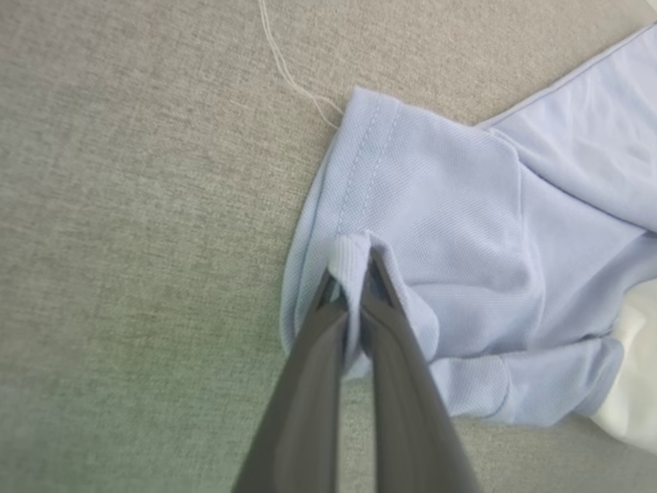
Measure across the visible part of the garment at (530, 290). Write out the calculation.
True size ≈ 15.4 cm
Opposite edges: (492, 118), (559, 418)
Apparent size = √((559 - 492)² + (418 - 118)²) = 307 px
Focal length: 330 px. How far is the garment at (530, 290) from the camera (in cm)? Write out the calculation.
Distance = focal length × true size / apparent size = 330 × 15.4 / 307 = 16.6 cm
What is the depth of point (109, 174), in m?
0.098
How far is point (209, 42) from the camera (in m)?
0.112
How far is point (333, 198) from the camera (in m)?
0.125
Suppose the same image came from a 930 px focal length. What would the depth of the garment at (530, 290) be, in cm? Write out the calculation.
Distance = focal length × true size / apparent size = 930 × 15.4 / 307 = 46.7 cm
